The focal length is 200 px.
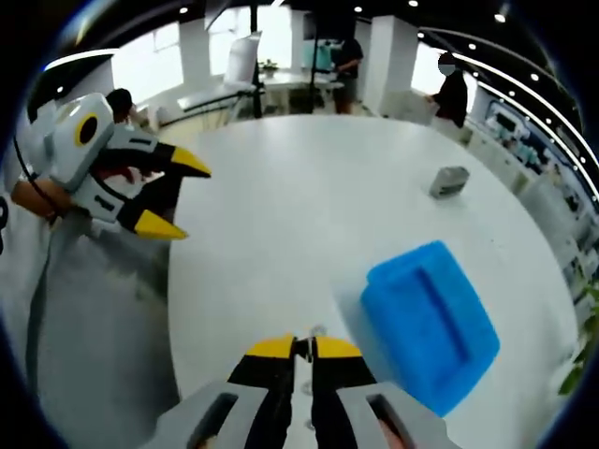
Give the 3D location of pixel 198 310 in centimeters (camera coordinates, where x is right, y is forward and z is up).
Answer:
(-11.9, 19.7, -8.3)

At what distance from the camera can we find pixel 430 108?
1.14 meters

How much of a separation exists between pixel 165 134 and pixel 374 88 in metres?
3.87

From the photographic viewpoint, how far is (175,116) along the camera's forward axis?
2.78 m

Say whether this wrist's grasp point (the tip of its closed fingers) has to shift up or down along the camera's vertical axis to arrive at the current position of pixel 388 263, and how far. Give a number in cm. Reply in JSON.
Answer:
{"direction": "up", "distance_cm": 3.6}

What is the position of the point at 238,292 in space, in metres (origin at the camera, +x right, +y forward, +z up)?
(-0.074, 0.216, -0.063)

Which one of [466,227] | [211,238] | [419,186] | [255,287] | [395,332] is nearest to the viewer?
[395,332]

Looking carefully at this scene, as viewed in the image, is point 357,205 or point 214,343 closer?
point 214,343

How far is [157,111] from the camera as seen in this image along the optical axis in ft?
8.15

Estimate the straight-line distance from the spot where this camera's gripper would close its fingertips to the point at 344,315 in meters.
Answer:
0.09

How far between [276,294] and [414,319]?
16.8cm

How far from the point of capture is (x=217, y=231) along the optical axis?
0.889 ft

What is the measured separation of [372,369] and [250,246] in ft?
0.69

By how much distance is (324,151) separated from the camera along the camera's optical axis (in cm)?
43.8

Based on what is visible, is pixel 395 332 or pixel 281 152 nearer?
pixel 395 332

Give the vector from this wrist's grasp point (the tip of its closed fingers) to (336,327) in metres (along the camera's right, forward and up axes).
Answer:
(0.033, 0.070, -0.034)

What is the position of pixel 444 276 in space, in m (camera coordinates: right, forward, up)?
(0.180, 0.201, -0.048)

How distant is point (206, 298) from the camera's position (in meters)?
0.21

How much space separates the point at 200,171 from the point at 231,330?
0.554 ft

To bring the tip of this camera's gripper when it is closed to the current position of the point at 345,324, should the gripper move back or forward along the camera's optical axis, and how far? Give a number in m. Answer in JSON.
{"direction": "forward", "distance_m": 0.073}

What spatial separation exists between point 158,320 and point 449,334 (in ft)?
1.22

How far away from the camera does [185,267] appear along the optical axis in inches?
9.04

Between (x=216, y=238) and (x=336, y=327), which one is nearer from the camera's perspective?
(x=336, y=327)

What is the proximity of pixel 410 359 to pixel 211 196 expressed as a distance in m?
0.37

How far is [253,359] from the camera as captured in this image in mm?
71

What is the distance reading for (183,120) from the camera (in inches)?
113.13

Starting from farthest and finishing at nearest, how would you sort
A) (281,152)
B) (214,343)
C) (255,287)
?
(281,152), (255,287), (214,343)
